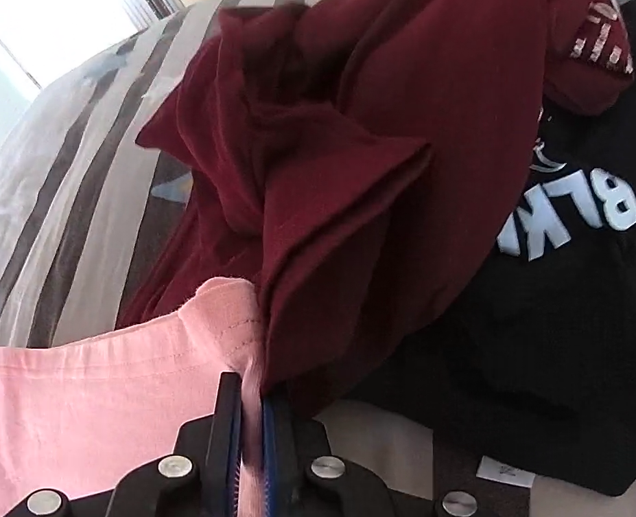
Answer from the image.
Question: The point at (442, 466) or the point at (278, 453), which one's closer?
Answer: the point at (278, 453)

